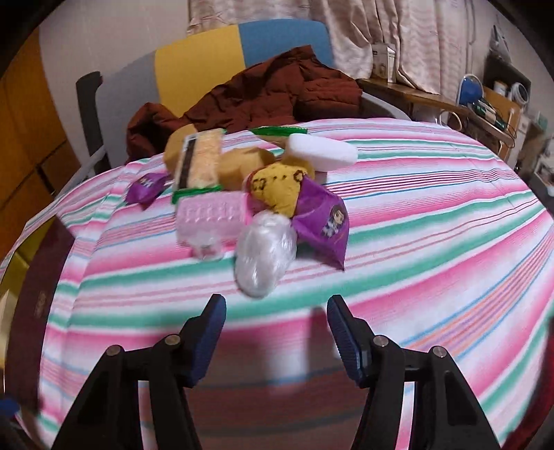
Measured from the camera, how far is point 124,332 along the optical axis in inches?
5.15

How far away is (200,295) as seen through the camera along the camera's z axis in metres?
0.152

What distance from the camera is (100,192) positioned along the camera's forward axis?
307 millimetres

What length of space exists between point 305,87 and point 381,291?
74.8 centimetres

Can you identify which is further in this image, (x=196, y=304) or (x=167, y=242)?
(x=167, y=242)

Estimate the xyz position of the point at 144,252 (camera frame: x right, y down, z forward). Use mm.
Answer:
(-132, 11, 187)

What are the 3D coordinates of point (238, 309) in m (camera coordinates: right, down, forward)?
(-0.026, 0.047, 0.143)

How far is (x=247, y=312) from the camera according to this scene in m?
0.141

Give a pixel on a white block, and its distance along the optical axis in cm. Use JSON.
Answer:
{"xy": [322, 152], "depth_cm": 15.1}

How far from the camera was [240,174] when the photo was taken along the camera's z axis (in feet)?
0.685

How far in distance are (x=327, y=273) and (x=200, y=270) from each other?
10.2cm

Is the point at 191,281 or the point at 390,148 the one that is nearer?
the point at 191,281

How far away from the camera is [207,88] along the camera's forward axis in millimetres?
669

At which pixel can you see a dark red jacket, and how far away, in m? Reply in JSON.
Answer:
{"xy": [263, 93], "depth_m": 0.682}

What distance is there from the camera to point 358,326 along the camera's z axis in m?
0.084

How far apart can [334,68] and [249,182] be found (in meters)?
0.934

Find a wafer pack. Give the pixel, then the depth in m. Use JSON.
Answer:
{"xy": [203, 163], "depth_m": 0.200}

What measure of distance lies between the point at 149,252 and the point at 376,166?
0.940 ft

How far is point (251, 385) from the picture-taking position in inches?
4.18

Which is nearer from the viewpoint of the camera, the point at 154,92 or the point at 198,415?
the point at 198,415

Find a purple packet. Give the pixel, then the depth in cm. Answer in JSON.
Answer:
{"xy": [324, 225], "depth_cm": 14.3}
